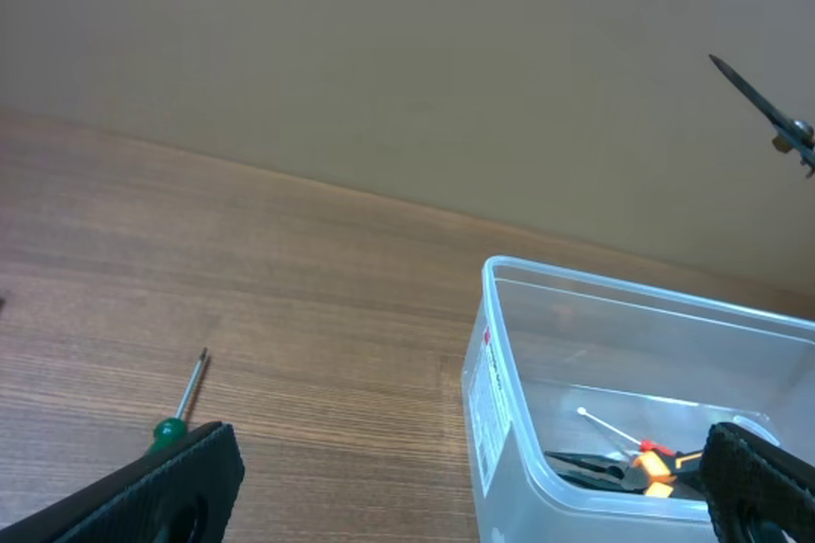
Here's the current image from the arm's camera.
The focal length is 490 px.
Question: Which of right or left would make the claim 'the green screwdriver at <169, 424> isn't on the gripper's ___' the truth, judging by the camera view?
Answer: right

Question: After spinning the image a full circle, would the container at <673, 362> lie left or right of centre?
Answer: right

